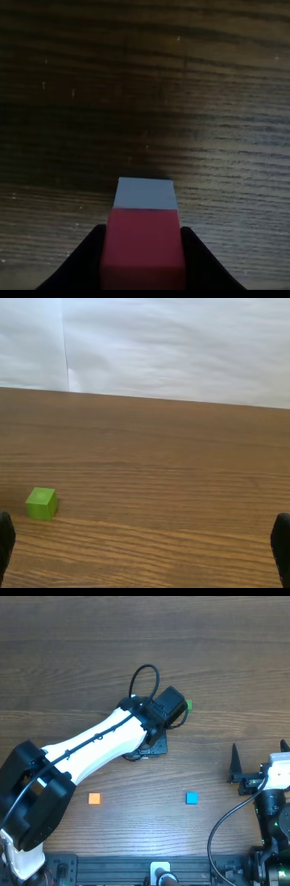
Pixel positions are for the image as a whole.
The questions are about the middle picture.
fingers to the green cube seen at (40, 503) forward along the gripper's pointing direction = 6 in
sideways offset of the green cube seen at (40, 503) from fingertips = Left by 5 in
